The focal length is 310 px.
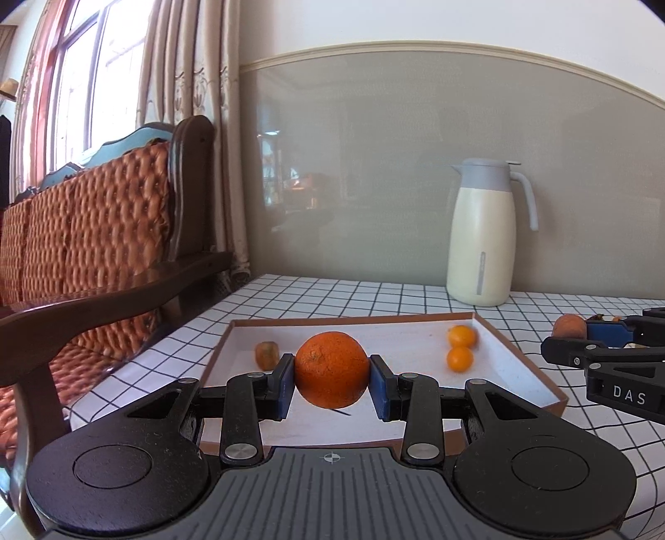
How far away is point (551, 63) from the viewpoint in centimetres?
44.6

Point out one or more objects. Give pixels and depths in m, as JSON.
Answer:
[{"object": "checked table", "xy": [333, 297], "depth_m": 0.604}, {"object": "cream thermos jug", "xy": [484, 237], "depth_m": 0.503}, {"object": "wooden sofa", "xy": [92, 233], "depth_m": 0.669}, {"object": "brown fruit", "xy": [266, 354], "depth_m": 0.353}, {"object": "brown-rimmed white tray", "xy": [520, 357], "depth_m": 0.294}]

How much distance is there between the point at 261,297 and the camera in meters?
0.609

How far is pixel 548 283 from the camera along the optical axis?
0.613 metres

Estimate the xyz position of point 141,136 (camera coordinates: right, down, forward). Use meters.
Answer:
(-0.515, -0.405, 0.655)

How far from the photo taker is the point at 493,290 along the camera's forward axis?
20.57 inches

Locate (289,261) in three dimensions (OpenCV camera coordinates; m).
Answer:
(-0.107, -0.063, 0.782)

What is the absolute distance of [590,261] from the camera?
563 mm

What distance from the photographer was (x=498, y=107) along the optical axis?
1.759 ft

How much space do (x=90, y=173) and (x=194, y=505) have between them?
1.026 m

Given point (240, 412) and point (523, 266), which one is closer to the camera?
point (240, 412)

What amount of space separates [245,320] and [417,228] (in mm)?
450

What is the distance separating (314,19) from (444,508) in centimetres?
91.6

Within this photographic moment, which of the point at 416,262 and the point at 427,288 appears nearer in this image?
the point at 427,288

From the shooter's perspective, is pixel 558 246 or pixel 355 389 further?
pixel 558 246

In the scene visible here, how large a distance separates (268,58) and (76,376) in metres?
0.920

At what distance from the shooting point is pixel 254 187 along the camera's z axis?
74.9cm

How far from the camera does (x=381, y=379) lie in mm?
113
